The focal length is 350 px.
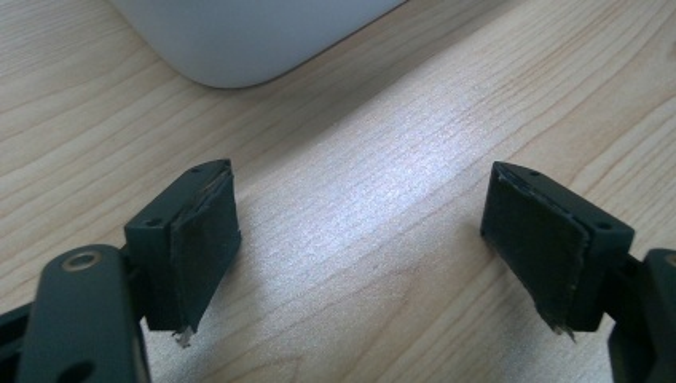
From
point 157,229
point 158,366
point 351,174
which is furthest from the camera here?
point 351,174

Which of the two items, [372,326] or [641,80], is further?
[641,80]

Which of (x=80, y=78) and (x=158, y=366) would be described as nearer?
(x=158, y=366)

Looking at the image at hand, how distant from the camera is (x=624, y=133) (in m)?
0.122

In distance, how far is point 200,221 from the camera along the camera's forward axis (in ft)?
0.242

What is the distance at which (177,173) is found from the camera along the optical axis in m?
0.113

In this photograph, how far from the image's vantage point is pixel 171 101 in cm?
12.5

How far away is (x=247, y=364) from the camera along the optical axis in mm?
90

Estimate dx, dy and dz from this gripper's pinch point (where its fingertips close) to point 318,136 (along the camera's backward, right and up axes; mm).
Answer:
(-12, -12, 14)

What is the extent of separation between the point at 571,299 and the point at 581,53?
0.116 meters

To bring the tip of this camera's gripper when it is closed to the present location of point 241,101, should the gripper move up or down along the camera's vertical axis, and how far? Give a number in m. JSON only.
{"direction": "up", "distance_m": 0.028}

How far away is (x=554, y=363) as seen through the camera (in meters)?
0.091

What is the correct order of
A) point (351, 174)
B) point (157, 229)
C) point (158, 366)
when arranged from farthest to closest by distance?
point (351, 174), point (158, 366), point (157, 229)

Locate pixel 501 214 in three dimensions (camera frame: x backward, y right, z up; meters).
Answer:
(-0.088, 0.042, -0.006)

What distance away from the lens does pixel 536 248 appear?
7.6cm

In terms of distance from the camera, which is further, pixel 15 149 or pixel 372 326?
pixel 15 149

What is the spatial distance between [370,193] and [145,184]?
7.2 centimetres

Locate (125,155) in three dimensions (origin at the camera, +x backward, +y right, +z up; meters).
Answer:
(-0.115, -0.071, 0.012)

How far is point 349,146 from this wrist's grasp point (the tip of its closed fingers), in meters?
0.015

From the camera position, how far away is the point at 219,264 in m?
0.083

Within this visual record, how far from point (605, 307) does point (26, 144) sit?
169 mm

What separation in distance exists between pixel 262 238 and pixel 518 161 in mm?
88

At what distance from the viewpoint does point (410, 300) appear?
97 mm

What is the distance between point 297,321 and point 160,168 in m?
0.067

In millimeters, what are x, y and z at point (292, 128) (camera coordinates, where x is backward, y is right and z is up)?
(-121, -16, 22)

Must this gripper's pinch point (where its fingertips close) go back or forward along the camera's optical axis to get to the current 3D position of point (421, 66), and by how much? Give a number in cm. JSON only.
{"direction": "forward", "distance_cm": 2.6}
